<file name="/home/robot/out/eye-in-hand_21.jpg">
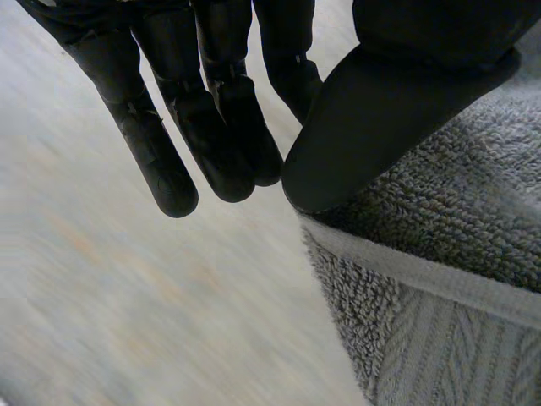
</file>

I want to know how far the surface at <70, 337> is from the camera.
51.0cm
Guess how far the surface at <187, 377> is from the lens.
50.0cm
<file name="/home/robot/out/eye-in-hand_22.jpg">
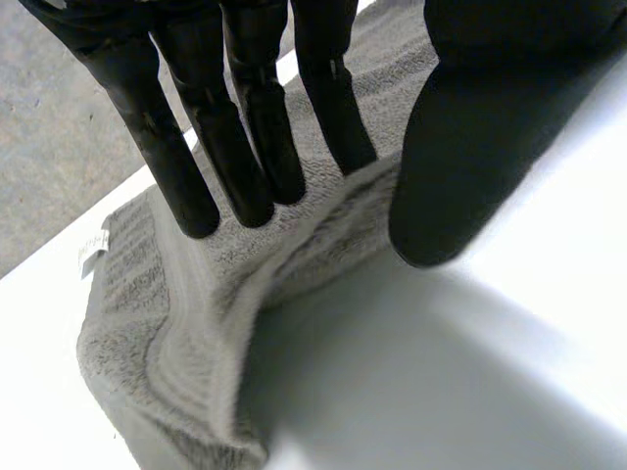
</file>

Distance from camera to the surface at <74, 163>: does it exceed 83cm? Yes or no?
No
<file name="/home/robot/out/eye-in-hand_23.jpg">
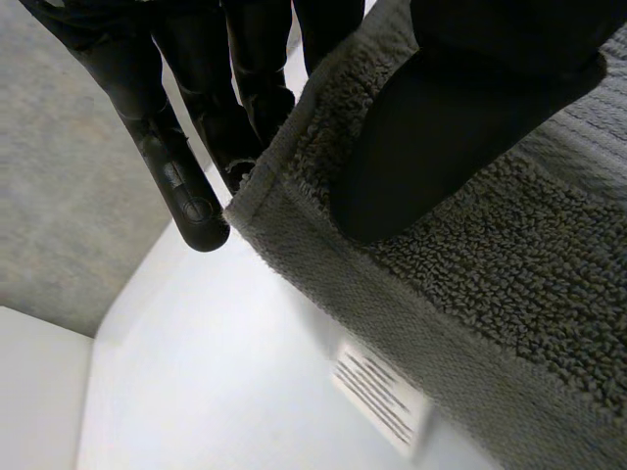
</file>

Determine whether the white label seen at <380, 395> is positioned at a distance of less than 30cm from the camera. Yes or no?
Yes
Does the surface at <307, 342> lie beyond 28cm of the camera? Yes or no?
No
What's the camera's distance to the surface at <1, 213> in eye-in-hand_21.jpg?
53.3cm
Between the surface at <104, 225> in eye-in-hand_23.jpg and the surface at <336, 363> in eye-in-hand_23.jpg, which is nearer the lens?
The surface at <336, 363> in eye-in-hand_23.jpg
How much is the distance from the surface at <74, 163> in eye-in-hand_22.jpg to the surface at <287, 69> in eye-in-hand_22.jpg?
35.1cm
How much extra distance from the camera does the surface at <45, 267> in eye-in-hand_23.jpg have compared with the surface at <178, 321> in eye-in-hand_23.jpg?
17.4cm
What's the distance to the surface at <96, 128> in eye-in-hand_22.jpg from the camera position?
57.5cm
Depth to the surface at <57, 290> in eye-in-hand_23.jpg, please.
53.5cm
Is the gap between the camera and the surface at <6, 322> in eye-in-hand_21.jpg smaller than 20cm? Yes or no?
No
